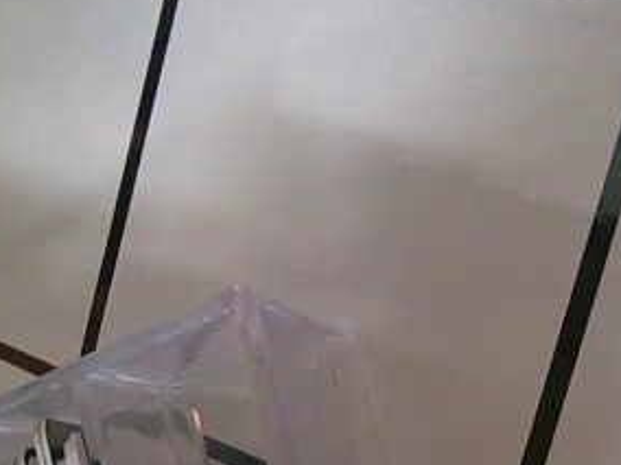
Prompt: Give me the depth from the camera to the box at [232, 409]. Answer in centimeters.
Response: 16.2 centimetres

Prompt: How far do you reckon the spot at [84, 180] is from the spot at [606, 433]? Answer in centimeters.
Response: 12.3 centimetres

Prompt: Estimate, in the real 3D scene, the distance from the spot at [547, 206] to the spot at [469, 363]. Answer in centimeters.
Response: 3.0 centimetres

